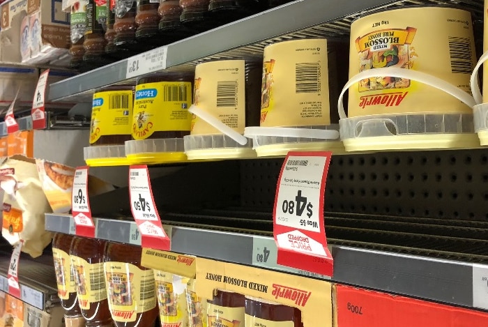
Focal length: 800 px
Operator: Find the distance between the red price tag at pixel (302, 213) and the camera.
(A) 84.6 cm
(B) 51.4 cm
(C) 31.2 cm
Robot: A
Operator: Can you tell how far the point at (452, 89) is from the camera?
(A) 47.7 cm
(B) 74.3 cm
Robot: B
Operator: Determine the distance from the white plastic handle at pixel (408, 76) to the red price tag at pixel (302, 213).
(A) 19.4 cm
(B) 32.1 cm
Robot: A
Operator: Estimate the camera's range to the white plastic handle at pixel (408, 76).
(A) 74.0 cm
(B) 40.6 cm
Robot: A
Operator: Between the point at (392, 17) and the point at (295, 98), what's the distance?
(A) 102.8 cm
(B) 28.0 cm
(C) 53.6 cm
(D) 14.6 cm
Robot: D
Operator: What's the spatial distance between the point at (316, 232) and the point at (452, 89)?
(A) 43.9 cm
(B) 20.5 cm
Robot: B
Operator: Estimate the distance from the camera to the point at (316, 232).
(A) 83.4 cm
(B) 169.6 cm
(C) 118.9 cm
(D) 241.9 cm
Robot: A
